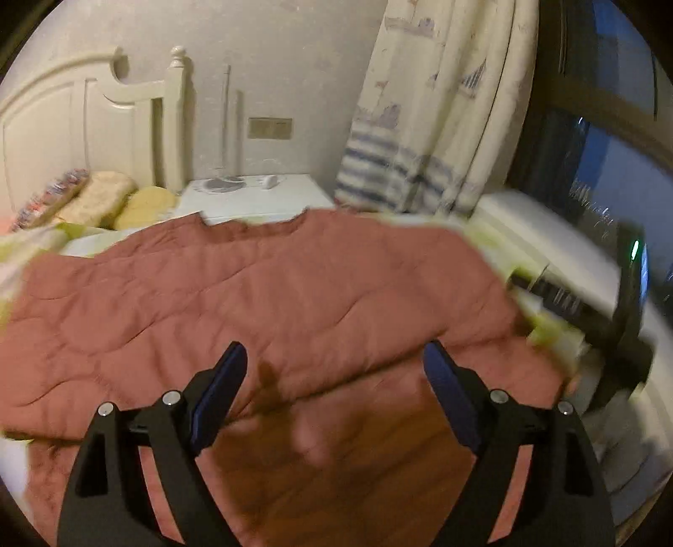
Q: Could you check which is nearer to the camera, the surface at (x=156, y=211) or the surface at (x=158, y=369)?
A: surface at (x=158, y=369)
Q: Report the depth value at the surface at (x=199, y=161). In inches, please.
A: 32.9
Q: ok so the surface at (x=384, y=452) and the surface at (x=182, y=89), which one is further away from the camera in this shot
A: surface at (x=182, y=89)
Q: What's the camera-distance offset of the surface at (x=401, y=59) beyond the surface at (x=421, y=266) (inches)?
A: 13.3
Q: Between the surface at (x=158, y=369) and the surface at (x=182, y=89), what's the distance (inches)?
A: 36.8
